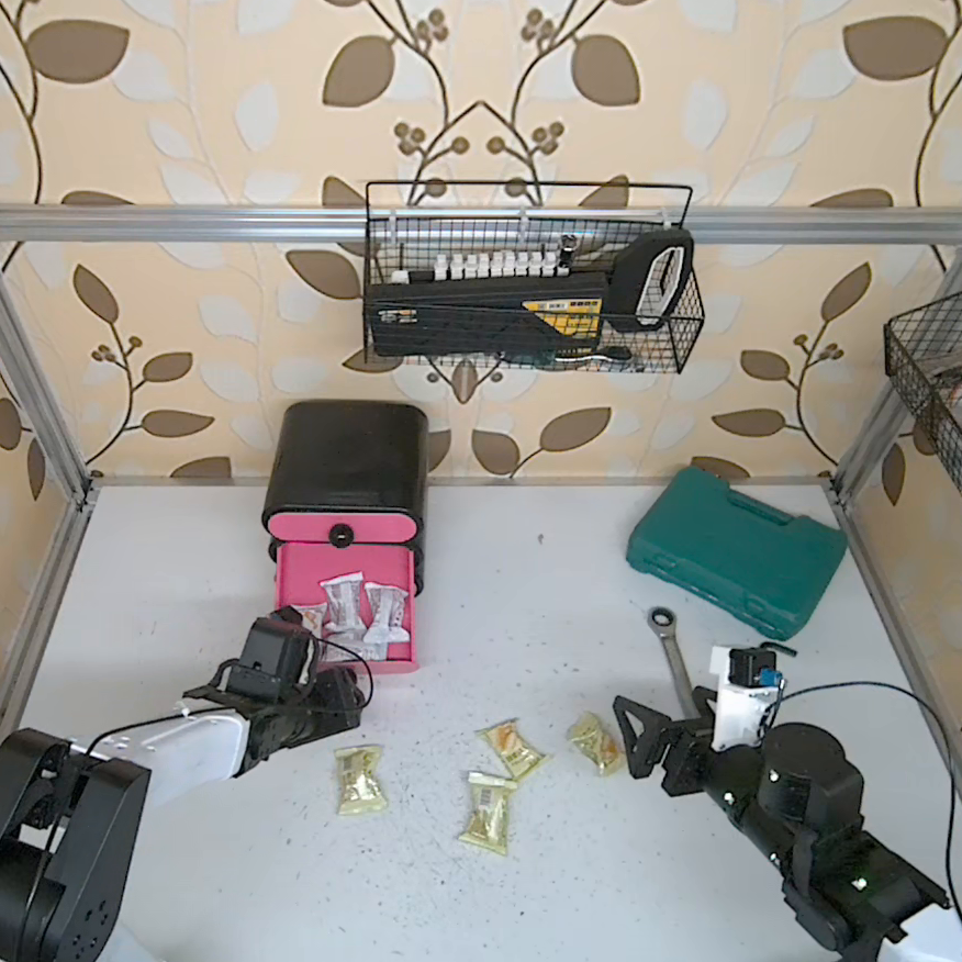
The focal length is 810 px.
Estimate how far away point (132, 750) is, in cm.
53.9
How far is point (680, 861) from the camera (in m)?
0.870
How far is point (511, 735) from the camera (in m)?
0.946
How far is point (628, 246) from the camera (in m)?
0.845
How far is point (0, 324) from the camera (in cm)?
102.7
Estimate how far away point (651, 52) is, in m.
0.809
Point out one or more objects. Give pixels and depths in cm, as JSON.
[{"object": "black drawer cabinet", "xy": [359, 471], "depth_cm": 101.3}, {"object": "silver ratchet wrench", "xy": [661, 619], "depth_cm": 106.4}, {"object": "black yellow tool box", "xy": [525, 313], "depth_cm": 84.0}, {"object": "green plastic tool case", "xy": [769, 563], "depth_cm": 109.2}]
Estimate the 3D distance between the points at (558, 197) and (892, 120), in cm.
35.4
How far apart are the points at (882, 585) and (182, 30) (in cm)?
112.4
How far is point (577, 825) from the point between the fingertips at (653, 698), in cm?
18.8
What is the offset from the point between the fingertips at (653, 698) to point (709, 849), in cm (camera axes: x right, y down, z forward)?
8.4, 17.7, 7.5
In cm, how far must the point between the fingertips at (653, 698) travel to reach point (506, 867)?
24.4
